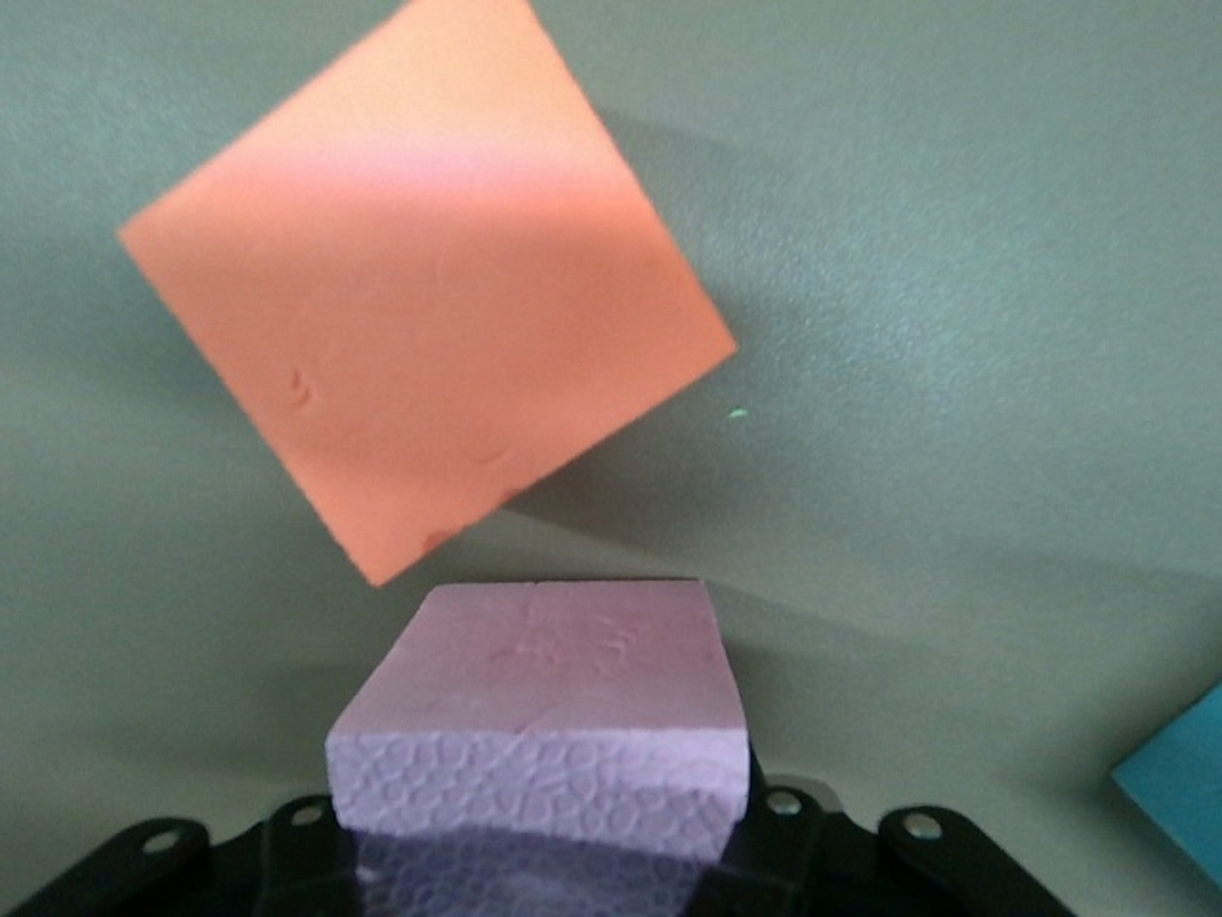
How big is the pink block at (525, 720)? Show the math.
Real size ~ 5.9 cm
Edge pixels: (340, 720), (743, 720)
Apparent size = 743 - 340 = 403 px
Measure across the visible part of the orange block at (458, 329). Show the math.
Real size ~ 5.7 cm
Edge pixels: (303, 89), (550, 470)
Apparent size = sqrt((550 - 303)**2 + (470 - 89)**2) = 454 px
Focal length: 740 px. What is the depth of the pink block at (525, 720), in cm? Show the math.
Depth = focal length * real size / apparent size = 740 * 5.9 / 403 = 10.8 cm
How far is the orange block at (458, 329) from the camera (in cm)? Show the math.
Depth = focal length * real size / apparent size = 740 * 5.7 / 454 = 9.3 cm
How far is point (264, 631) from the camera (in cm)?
16.9
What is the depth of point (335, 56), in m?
0.145
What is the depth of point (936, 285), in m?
0.148
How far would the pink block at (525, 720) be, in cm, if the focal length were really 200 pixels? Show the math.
Depth = focal length * real size / apparent size = 200 * 5.9 / 403 = 2.9 cm
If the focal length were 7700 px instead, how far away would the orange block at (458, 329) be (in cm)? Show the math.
Depth = focal length * real size / apparent size = 7700 * 5.7 / 454 = 96.7 cm
